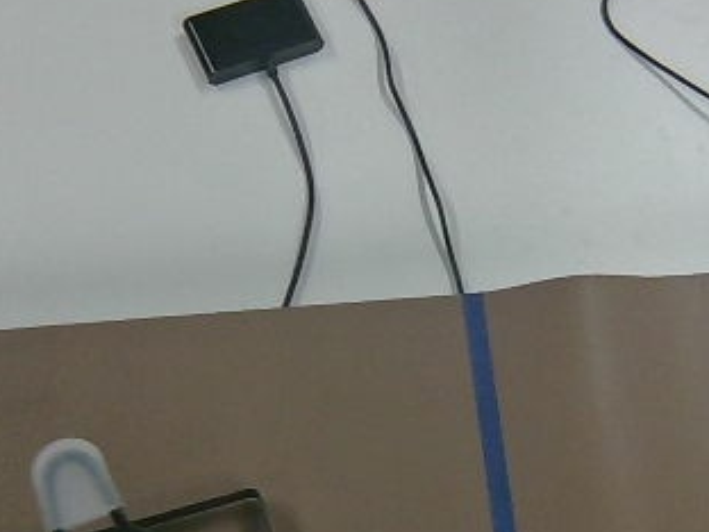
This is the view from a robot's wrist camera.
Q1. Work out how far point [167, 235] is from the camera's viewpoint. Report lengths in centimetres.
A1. Estimated at 62.7 cm.

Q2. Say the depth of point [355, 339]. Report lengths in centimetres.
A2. Roughly 49.3 cm.

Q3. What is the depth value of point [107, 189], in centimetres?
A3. 63.9 cm or so.

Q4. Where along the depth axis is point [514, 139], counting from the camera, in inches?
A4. It's about 26.1 in away.

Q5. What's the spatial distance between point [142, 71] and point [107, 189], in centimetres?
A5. Around 8.1 cm.

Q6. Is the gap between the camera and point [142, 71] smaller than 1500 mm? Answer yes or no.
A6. yes

